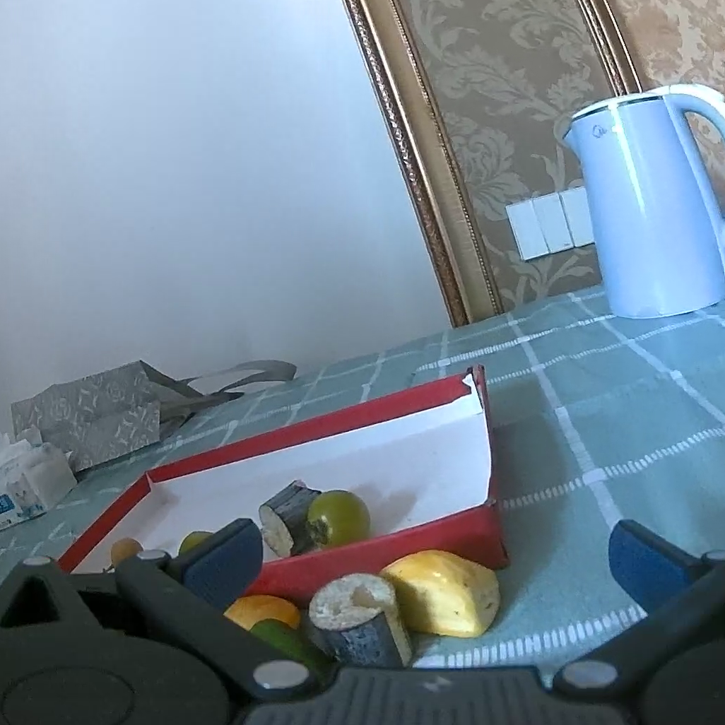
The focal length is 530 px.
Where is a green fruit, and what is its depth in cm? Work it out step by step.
Pixel: (338, 516)
Edges: (306, 525), (367, 510)
Size in pixels = √((367 − 306)² + (525 − 510)²) = 63 px
Actual size ≈ 3.4 cm
Depth = focal length × actual size ÷ size in pixels = 530 × 3.4 ÷ 63 = 28.6 cm
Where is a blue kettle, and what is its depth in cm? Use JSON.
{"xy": [661, 232], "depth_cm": 47.6}
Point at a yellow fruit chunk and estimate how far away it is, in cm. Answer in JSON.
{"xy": [449, 596], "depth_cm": 18.7}
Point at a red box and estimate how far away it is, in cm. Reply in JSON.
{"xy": [413, 452], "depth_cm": 37.1}
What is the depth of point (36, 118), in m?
0.771
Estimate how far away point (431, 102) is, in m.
0.709
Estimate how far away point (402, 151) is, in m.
0.728
